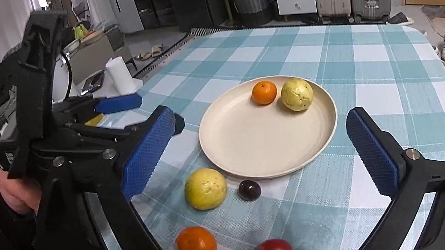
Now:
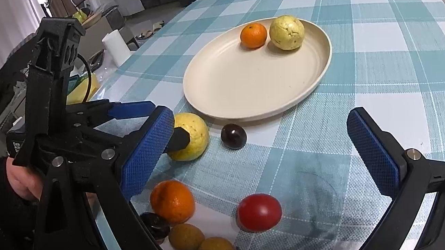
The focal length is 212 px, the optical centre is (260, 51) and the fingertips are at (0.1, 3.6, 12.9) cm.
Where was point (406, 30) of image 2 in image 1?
[404, 92]
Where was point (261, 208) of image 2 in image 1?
out of view
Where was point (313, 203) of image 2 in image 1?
[318, 246]
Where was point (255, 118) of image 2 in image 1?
[268, 176]
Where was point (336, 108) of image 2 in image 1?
[337, 168]
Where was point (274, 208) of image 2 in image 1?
out of view
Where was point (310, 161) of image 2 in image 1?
[315, 212]
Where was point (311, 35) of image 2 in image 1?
[318, 97]
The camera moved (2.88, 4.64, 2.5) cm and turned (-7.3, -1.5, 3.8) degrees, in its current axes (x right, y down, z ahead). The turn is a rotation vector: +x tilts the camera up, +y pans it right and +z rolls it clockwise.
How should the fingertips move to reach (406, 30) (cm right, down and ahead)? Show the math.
Match in image 1: (404, 92)
Lens distortion: too large to triangulate
Depth by eye ~ 25.5 cm
Right of the camera ~ 21.4 cm
Down from the camera ~ -3.0 cm
Offset = (right, down, depth) - fingertips = (21.4, -3.0, 25.5) - (0.1, 3.6, 12.9) = (21.3, -6.6, 12.6) cm
Between the fingers? no
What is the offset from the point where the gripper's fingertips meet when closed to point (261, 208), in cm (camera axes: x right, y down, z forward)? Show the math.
Match in image 1: out of view, so can't triangulate
Depth by eye ~ 11.2 cm
Right of the camera ~ 0.0 cm
Down from the camera ~ 10.5 cm
Offset = (right, down, depth) - fingertips = (0.0, 10.5, 11.2) - (0.1, 3.6, 12.9) = (-0.1, 6.9, -1.7) cm
Between the fingers? no
